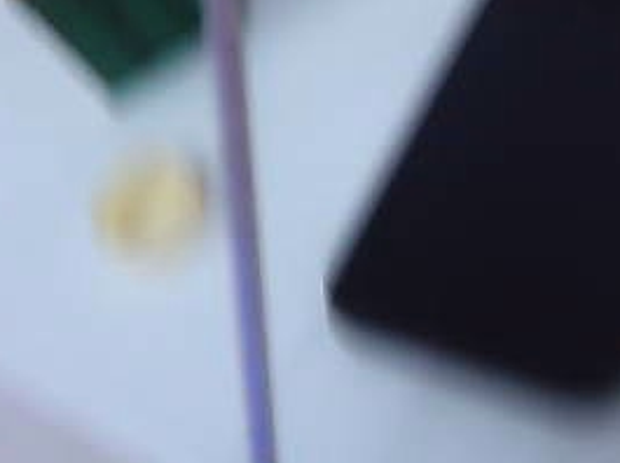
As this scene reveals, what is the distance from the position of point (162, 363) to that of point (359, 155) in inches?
3.14

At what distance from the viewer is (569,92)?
27.1 centimetres

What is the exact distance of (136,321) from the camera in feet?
1.041

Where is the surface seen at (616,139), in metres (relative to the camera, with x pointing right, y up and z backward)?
(0.076, 0.023, -0.257)

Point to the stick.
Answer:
(239,270)

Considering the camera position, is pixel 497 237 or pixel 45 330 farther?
pixel 45 330

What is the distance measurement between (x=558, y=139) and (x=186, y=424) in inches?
4.83

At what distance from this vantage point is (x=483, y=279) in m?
0.255

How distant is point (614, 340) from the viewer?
23.1 cm

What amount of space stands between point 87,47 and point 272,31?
0.061 metres

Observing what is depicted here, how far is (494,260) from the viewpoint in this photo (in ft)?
0.839

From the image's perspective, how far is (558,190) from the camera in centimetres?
25.7

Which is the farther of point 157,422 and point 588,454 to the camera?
point 157,422

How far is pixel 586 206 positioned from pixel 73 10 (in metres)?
0.181

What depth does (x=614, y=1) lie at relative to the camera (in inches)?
11.01

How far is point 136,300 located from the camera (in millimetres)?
322

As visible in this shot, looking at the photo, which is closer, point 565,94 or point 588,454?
point 588,454

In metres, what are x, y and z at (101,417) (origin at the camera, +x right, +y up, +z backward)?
(-0.057, -0.051, -0.307)
